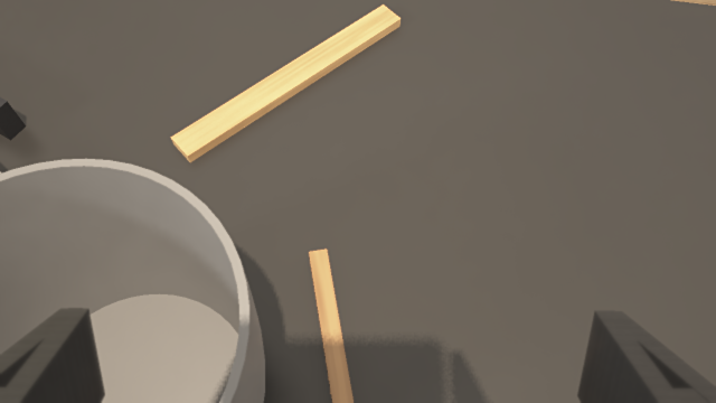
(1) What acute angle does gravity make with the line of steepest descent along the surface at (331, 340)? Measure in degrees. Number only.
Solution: 90
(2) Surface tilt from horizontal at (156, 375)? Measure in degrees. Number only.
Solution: 0
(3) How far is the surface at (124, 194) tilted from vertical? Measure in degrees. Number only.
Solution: 1
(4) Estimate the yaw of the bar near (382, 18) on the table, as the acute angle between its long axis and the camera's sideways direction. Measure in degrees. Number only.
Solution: 42
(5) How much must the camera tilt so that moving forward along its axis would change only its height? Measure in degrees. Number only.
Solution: 30
